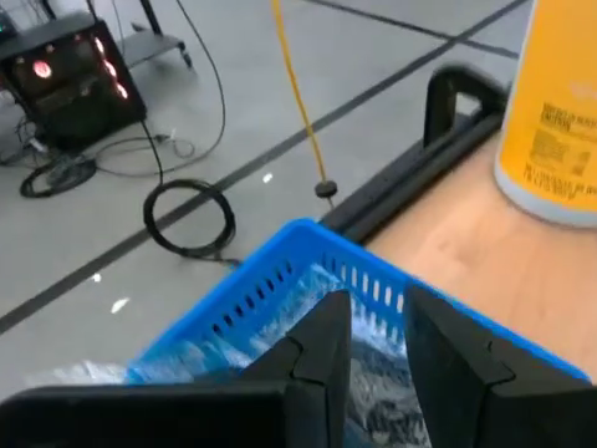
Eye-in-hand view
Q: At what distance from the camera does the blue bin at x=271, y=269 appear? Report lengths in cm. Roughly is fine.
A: 20 centimetres.
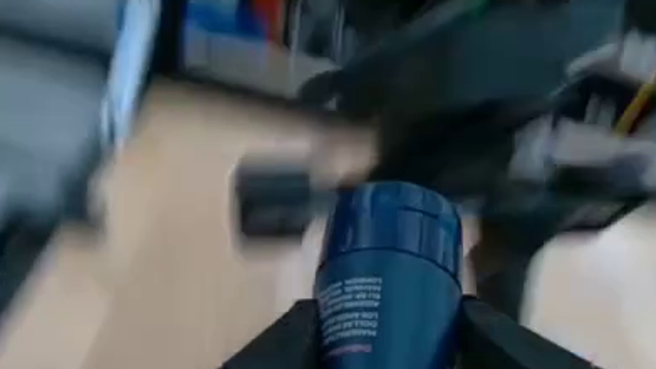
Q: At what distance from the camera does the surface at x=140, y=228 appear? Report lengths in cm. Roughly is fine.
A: 36 centimetres.
